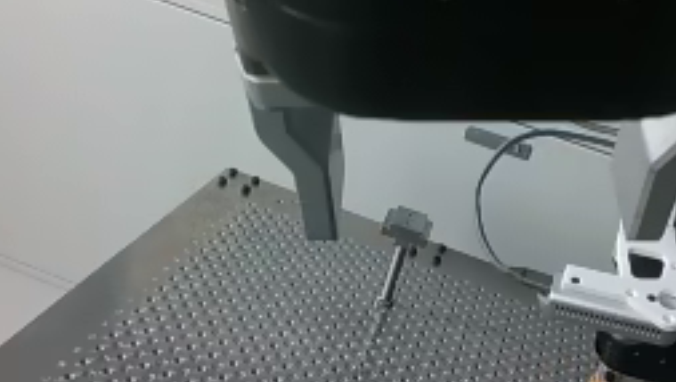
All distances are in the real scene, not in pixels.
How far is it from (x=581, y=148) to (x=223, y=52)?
638 millimetres

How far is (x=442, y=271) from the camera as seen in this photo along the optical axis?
91.6 centimetres

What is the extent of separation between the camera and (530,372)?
786 millimetres

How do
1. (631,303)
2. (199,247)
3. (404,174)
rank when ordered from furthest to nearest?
(404,174), (199,247), (631,303)

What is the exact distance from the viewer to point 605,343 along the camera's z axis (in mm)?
570

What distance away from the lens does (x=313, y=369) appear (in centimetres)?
72.0

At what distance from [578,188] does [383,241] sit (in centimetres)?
53.2

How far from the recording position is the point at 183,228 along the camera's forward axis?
87.1 cm

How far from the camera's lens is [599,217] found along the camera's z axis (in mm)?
1342

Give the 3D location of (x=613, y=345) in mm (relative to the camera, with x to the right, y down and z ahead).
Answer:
(194, 110, 561)

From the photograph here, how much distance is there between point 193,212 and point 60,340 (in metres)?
0.251

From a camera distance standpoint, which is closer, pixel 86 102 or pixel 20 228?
pixel 86 102

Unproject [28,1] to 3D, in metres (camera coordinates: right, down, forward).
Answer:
(-0.548, -0.339, 1.515)

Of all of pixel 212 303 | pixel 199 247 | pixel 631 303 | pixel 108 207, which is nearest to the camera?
pixel 631 303

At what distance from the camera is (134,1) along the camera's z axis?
4.757 ft

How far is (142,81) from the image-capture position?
151.2cm

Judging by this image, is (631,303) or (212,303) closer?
(631,303)

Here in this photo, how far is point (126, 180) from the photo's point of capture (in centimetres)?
161.9

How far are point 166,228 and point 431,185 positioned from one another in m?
0.654

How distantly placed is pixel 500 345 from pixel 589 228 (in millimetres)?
609

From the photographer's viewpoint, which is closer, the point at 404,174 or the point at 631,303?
the point at 631,303

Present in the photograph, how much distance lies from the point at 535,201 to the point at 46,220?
994mm

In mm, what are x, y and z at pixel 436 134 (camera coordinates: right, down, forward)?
(170, -97, 1385)
